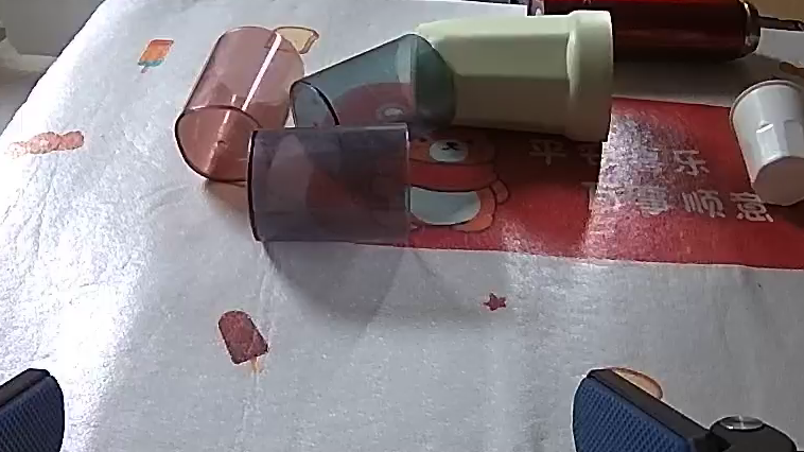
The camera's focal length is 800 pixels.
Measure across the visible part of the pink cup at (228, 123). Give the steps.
Real size ~ 11.3 cm
Edge pixels: (203, 175), (276, 29)
Apparent size = sqrt((276 - 203)**2 + (175 - 29)**2) = 163 px
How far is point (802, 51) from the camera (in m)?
0.623
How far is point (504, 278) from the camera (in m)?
0.440
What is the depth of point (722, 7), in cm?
57.5
